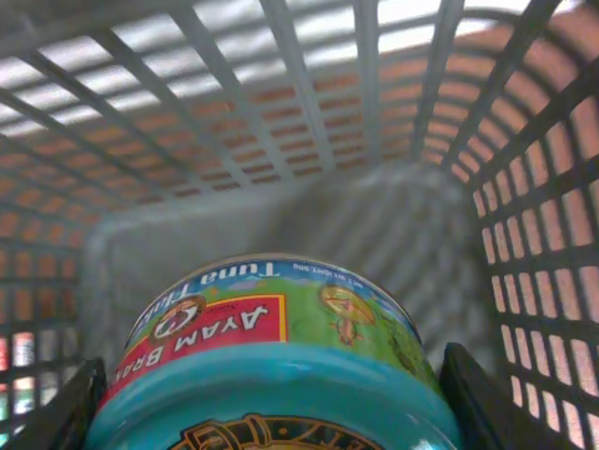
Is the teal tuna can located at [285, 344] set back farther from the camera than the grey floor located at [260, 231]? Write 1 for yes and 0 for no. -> 0
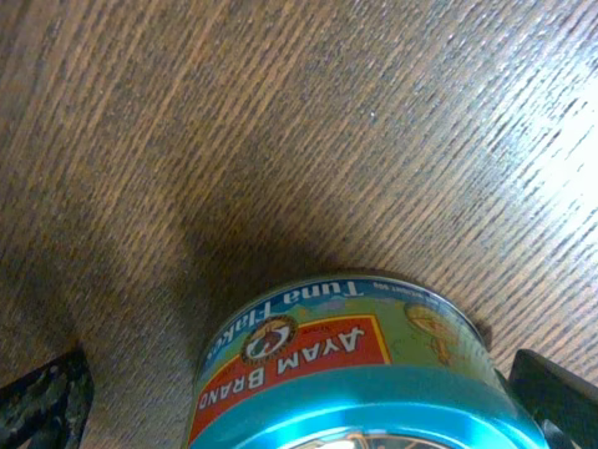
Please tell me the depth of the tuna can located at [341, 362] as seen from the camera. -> 6.8 centimetres, roughly.
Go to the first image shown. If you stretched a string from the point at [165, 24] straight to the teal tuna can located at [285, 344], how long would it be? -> Best guess: 14.8 centimetres.
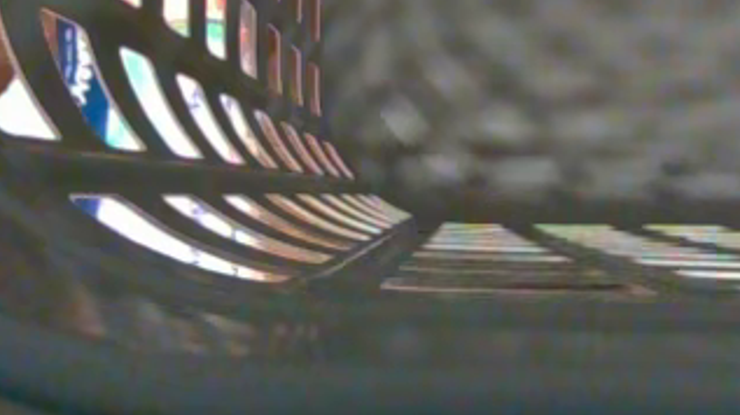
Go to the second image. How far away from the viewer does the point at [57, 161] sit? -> Roughly 7.8 centimetres.
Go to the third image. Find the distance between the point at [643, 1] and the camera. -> I'd estimate 28.7 centimetres.
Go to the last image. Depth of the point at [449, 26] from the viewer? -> Its depth is about 29.3 centimetres.
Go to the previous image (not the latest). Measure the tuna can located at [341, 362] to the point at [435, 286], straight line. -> The distance is about 3.5 centimetres.
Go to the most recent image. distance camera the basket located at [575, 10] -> 28.9 centimetres from the camera.
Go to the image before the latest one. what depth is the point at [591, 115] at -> Depth: 7.9 centimetres.
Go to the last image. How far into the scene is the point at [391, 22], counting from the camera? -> About 29.5 centimetres.
